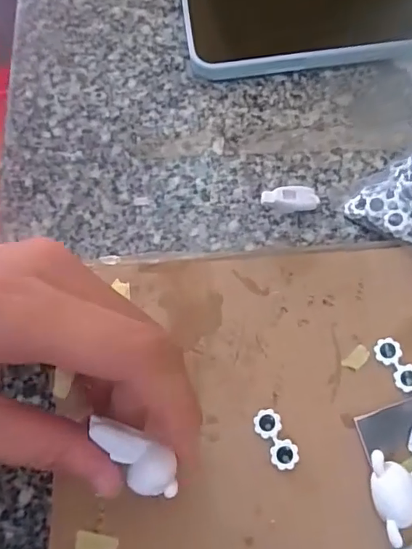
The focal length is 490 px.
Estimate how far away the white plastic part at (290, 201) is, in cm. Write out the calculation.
Edges: (260, 202), (318, 196)
Physical size ≈ 3.1 cm
Size in pixels = sqrt((318 - 260)^2 + (202 - 196)^2) = 58 px
Distance from the camera = focal length * physical size / size in pixels = 490 * 3.1 / 58 = 26.2 cm
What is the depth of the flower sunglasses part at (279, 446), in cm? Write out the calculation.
Edges: (260, 410), (292, 469)
Physical size ≈ 3.0 cm
Size in pixels = sqrt((292 - 260)^2 + (469 - 410)^2) = 67 px
Distance from the camera = focal length * physical size / size in pixels = 490 * 3.0 / 67 = 21.9 cm
